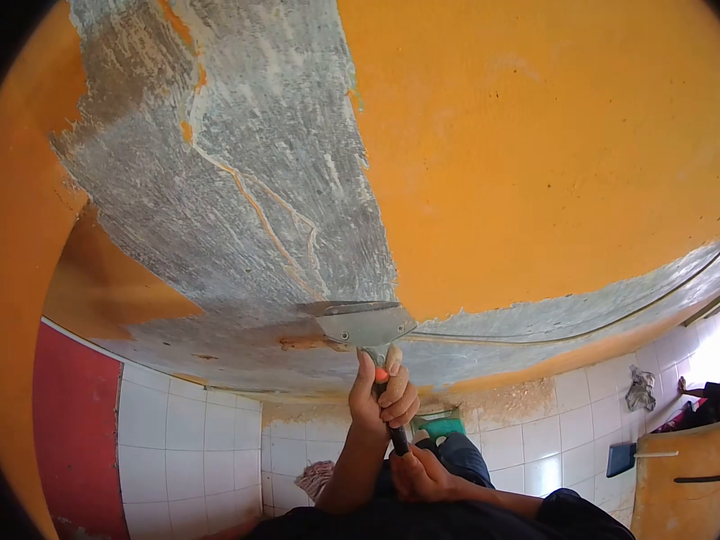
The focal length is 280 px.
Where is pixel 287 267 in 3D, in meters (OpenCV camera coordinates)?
(-0.060, -0.002, 0.226)

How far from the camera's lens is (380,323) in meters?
0.290

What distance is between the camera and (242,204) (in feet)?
0.515

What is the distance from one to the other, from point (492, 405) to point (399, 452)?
5.537ft

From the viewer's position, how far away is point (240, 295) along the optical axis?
273mm

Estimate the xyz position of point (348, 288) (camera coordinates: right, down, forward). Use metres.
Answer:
(-0.011, 0.017, 0.264)

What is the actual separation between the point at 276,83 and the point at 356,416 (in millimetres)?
314

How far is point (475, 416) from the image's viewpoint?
5.087ft

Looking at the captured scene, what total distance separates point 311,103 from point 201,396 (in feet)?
5.438

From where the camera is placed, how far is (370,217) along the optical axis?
0.584 feet

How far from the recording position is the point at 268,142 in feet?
0.398

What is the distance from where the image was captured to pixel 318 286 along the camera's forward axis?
0.258 metres

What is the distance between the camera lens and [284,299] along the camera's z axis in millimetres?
280

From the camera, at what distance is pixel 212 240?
0.610ft

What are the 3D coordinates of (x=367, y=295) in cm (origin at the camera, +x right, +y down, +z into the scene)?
(0.8, 2.6, 28.0)
